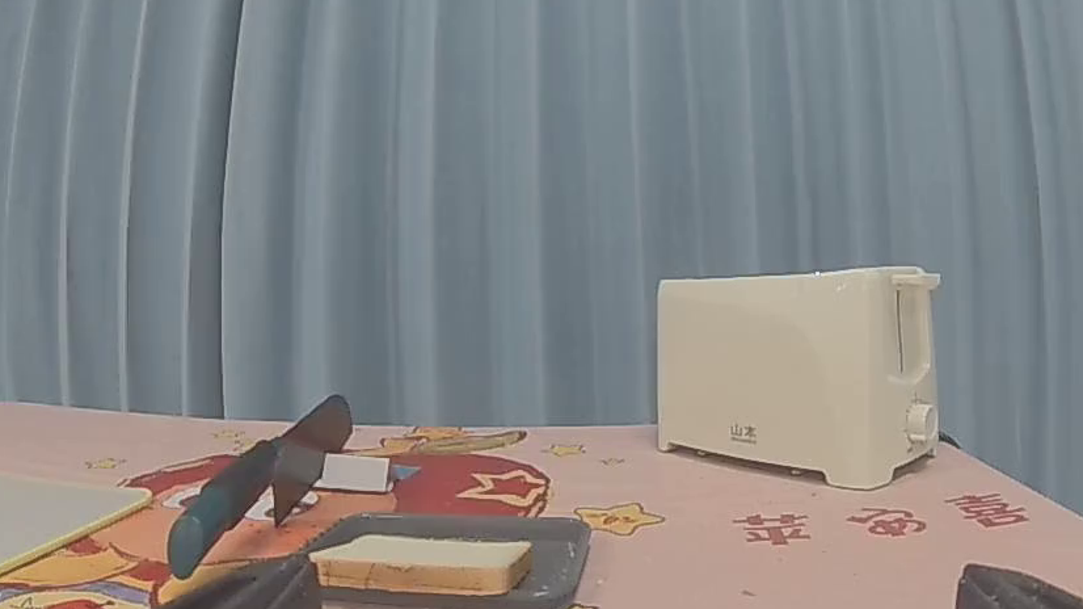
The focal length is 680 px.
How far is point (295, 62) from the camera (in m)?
1.237
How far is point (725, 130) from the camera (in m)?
1.211
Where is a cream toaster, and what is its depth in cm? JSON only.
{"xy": [779, 366], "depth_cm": 51.0}
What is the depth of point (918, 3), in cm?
121.9
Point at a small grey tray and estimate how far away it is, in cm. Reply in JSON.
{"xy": [560, 542], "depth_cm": 35.6}
